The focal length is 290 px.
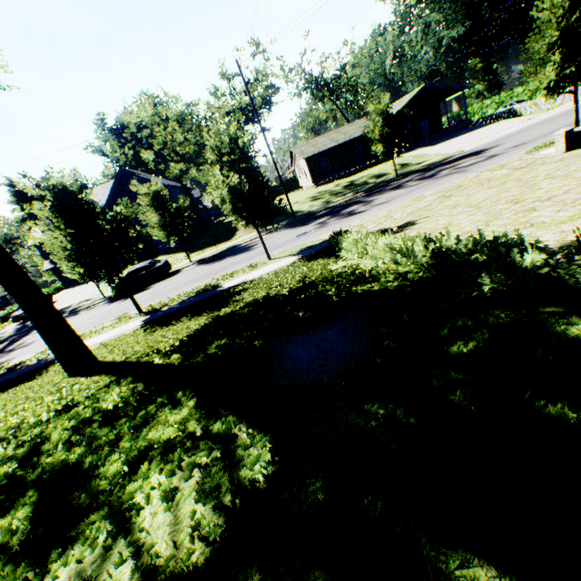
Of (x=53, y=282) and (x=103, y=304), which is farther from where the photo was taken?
(x=53, y=282)

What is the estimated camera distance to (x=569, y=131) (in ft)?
39.5

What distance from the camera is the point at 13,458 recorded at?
14.6ft

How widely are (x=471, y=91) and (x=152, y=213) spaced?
82.3 metres

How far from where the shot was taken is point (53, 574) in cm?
228

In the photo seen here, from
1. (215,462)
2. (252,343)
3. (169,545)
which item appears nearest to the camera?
(169,545)

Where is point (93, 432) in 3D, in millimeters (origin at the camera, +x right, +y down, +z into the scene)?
(-2833, 2038, 4168)

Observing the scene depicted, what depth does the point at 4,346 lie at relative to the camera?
2214 centimetres

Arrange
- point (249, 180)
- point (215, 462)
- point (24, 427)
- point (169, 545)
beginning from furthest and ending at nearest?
point (249, 180), point (24, 427), point (215, 462), point (169, 545)

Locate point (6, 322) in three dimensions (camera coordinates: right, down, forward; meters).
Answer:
(-36.90, 4.19, 37.78)

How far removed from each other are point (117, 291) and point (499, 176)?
25585mm

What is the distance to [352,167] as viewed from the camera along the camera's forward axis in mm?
41469

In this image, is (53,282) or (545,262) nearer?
(545,262)

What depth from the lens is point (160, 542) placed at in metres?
2.19

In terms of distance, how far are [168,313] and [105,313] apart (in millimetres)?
8976

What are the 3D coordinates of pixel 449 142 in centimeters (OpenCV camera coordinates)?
(1784, -1662, 3253)

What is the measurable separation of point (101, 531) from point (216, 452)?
107 centimetres

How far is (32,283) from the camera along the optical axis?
8102mm

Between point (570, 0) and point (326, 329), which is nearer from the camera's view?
point (326, 329)

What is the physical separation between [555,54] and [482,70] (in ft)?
243

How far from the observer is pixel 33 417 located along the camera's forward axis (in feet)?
21.2

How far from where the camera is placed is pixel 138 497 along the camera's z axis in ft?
8.89

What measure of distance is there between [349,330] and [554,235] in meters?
4.26
